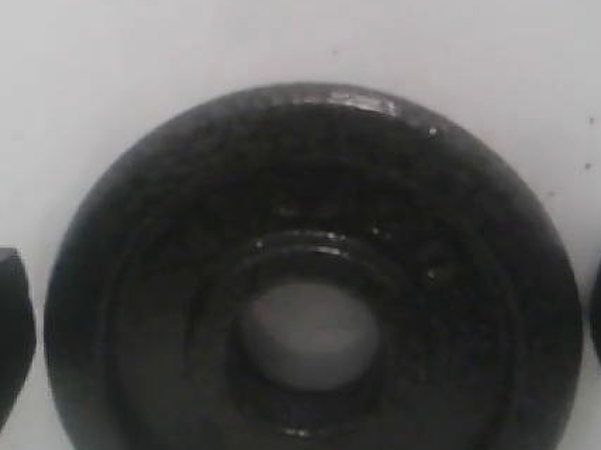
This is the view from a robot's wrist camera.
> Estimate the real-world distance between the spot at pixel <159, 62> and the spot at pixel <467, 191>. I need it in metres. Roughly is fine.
roughly 0.06 m
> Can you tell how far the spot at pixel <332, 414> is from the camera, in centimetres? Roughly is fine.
roughly 14 cm
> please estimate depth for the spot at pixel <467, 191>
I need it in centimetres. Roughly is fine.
roughly 12 cm
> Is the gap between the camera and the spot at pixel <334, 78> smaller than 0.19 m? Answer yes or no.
yes
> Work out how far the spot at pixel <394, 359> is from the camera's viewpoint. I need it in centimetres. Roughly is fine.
roughly 13 cm
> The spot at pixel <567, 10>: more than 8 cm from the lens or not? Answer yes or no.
yes
